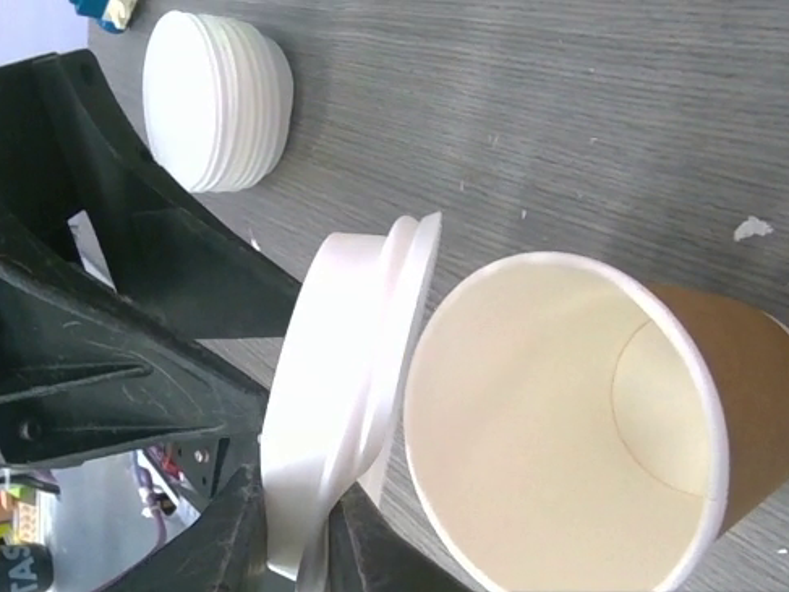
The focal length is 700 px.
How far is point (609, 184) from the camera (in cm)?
23.9
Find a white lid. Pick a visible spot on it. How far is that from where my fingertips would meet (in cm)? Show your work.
Where the fingertips would meet: pixel (296, 481), depth: about 14.9 cm
White lid: pixel (345, 356), depth: about 12.4 cm
Forward = object depth - fingertip depth = 12.4 - 14.9 = -2.5 cm
Right of the fingertips: about 0.9 cm
Down from the fingertips: about -2.5 cm
Total distance = sqrt(forward^2 + right^2 + down^2) = sqrt((-2.5)^2 + 0.9^2 + (-2.5)^2) = 3.6 cm
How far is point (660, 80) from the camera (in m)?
0.221
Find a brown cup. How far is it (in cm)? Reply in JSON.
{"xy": [768, 404], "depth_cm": 15.8}
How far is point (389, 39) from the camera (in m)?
0.316
